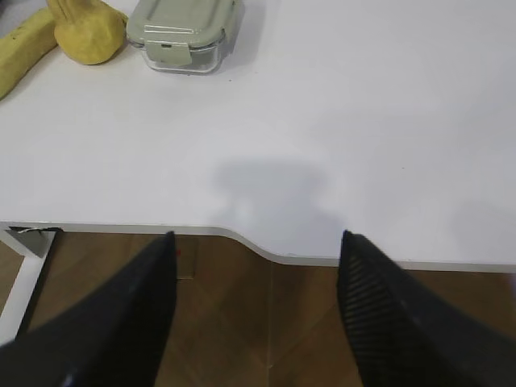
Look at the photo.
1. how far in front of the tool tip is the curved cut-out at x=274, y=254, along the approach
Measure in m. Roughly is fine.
0.17 metres
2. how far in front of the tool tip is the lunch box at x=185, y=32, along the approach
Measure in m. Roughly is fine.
0.32 metres
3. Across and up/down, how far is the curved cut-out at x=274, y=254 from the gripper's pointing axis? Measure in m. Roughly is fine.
0.02 metres right; 0.12 metres down
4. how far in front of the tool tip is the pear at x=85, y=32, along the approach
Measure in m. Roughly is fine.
0.35 metres
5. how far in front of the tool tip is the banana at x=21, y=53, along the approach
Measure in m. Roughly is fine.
0.36 metres
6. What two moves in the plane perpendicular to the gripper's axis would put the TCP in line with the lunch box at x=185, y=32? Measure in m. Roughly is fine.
0.06 metres left; 0.04 metres up
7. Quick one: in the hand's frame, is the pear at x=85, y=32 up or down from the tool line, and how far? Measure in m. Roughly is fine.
0.04 metres up
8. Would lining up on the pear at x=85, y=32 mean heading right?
no
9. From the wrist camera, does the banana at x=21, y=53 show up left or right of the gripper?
left
